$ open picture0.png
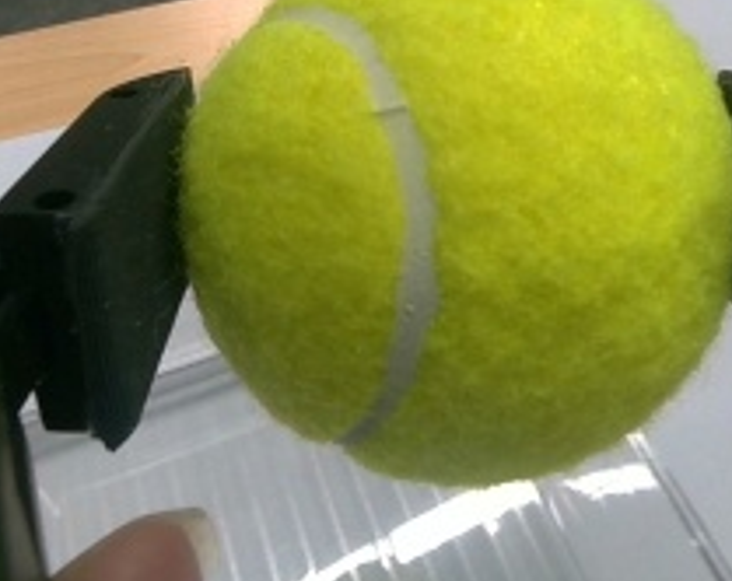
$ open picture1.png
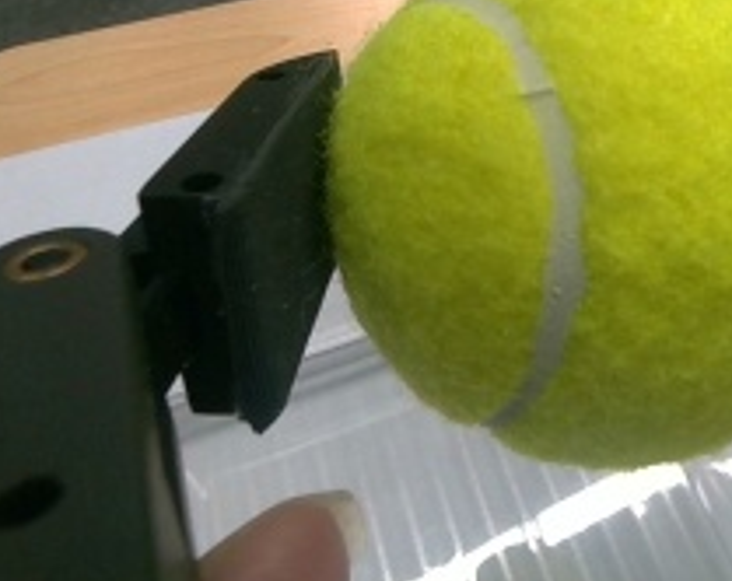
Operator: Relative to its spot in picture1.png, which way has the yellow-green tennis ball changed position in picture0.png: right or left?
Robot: Left.
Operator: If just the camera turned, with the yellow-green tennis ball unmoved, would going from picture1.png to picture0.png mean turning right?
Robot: Yes.
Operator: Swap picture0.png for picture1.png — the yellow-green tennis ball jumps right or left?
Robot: Right.
